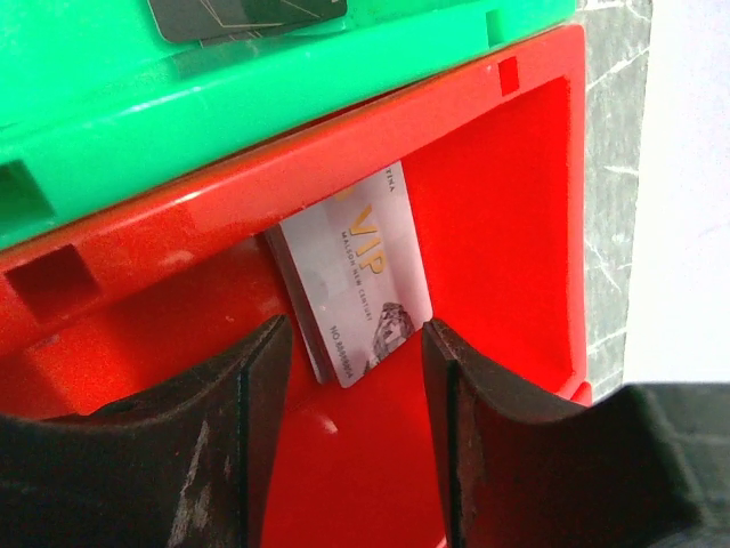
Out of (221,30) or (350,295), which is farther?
(350,295)

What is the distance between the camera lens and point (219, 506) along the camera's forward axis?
0.242 feet

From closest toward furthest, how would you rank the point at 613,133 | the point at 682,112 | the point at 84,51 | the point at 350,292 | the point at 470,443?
the point at 470,443 < the point at 84,51 < the point at 350,292 < the point at 613,133 < the point at 682,112

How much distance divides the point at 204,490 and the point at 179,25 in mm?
113

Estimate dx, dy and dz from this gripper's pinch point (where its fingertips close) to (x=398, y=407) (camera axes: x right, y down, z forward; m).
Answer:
(0.012, 0.034, 0.016)

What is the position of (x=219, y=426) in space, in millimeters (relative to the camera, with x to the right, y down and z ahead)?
(-26, 26, 74)

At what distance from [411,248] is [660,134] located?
0.300 meters

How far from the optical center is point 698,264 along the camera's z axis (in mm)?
376

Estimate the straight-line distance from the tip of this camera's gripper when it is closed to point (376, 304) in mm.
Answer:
25

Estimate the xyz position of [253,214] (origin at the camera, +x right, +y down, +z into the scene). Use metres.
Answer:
(-0.016, -0.008, 0.062)

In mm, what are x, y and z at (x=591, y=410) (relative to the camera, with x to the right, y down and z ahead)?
(19, 12, 38)

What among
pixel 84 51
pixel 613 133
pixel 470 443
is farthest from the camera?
pixel 613 133

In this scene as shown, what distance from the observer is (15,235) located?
0.046 meters

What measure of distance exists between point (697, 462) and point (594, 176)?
1.047 feet

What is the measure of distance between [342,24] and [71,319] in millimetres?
132

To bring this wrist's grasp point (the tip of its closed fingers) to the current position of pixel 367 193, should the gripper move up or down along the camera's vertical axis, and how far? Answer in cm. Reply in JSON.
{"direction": "up", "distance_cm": 4.4}

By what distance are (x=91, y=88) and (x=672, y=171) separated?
406 mm

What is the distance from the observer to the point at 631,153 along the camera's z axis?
1.124ft

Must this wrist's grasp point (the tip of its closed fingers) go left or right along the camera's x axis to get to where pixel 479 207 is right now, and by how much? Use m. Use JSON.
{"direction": "right", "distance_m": 0.039}

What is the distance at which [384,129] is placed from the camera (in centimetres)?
7.4

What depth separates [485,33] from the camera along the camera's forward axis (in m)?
0.089

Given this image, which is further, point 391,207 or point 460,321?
point 460,321

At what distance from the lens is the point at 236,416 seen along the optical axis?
8.3 cm

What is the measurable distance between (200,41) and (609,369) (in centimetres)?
42.8

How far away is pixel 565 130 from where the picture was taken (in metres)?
0.116

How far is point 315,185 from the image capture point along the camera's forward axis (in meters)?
0.067

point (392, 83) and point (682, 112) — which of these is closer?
point (392, 83)
